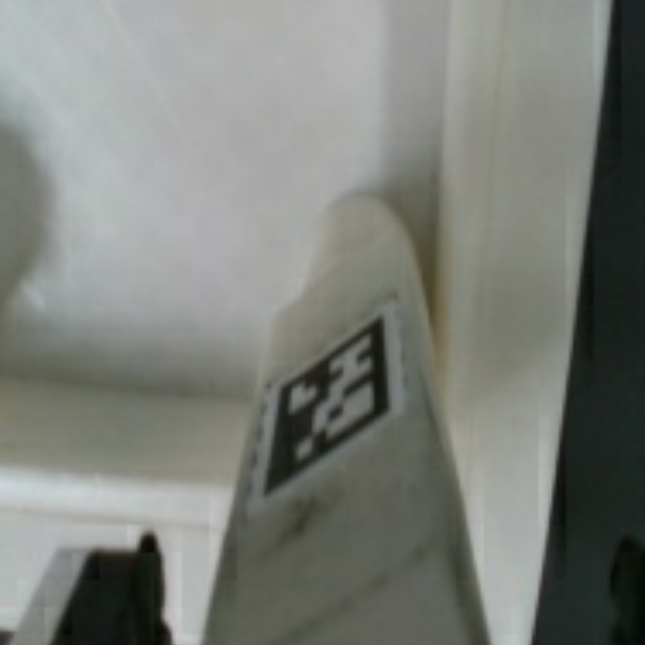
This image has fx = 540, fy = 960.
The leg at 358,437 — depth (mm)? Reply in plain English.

Roughly 80 mm from the viewpoint.

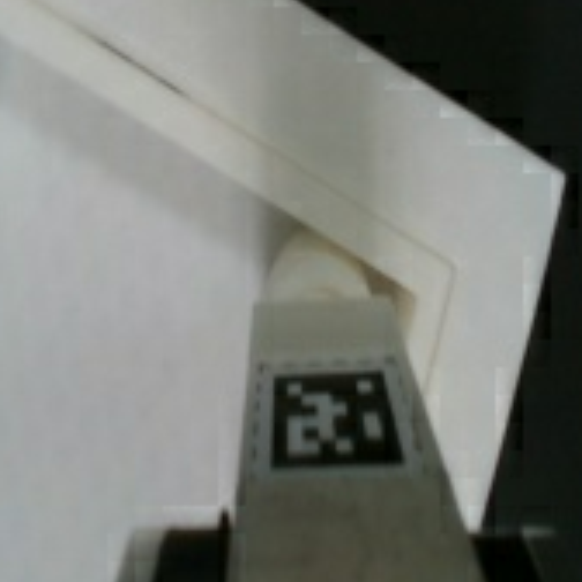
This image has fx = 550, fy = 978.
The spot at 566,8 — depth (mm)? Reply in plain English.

Roughly 151 mm from the viewpoint.

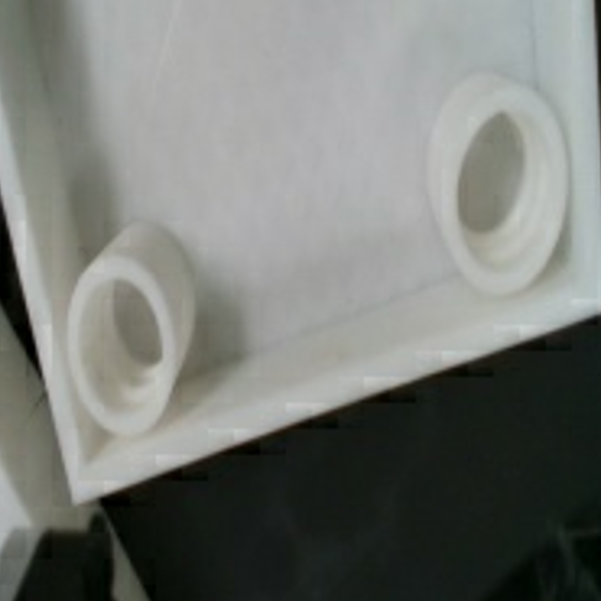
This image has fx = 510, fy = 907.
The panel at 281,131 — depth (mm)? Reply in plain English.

Roughly 166 mm from the viewpoint.

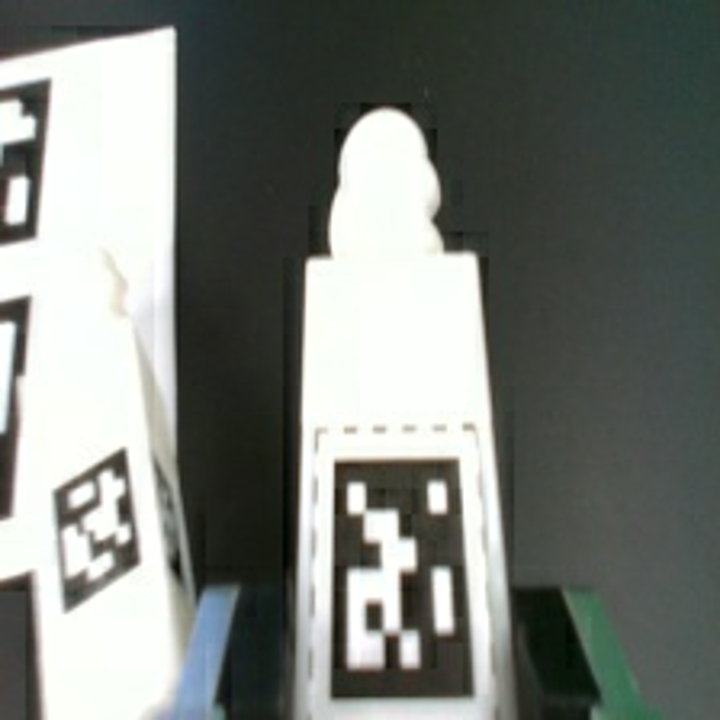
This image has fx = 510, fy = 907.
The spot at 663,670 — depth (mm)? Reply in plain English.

Roughly 152 mm from the viewpoint.

